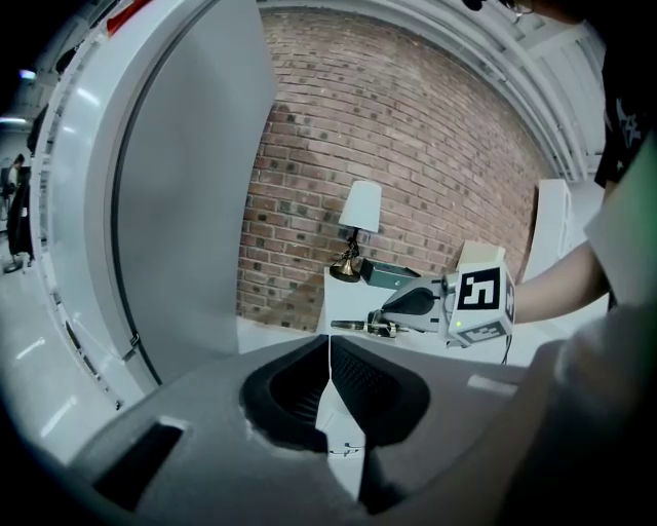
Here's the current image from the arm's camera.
camera range to point (231,258) (m) = 0.559
viewer distance to point (355,296) (m) = 0.489
range to point (317,150) (m) = 0.591
further back: point (233,292) or point (422,316) = point (233,292)
point (190,239) distance from viewpoint (m) = 0.305
sensor-to-point (220,215) distance (m) = 0.414
point (317,150)–point (220,215) distance (m) = 0.481
